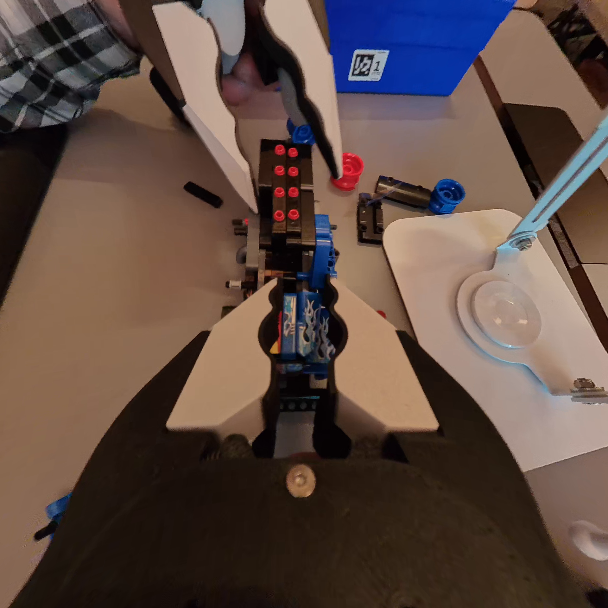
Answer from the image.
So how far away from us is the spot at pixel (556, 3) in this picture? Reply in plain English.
From where the picture was taken, the spot at pixel (556, 3) is about 78.1 in away.
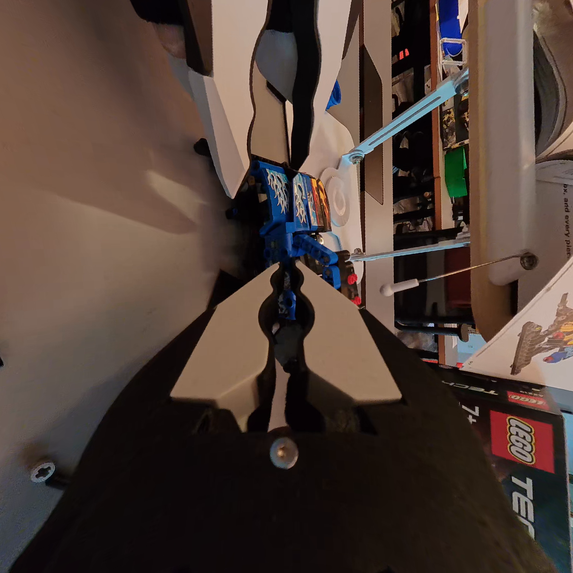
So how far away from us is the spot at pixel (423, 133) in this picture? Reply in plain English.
From where the picture was taken, the spot at pixel (423, 133) is about 60.0 in away.
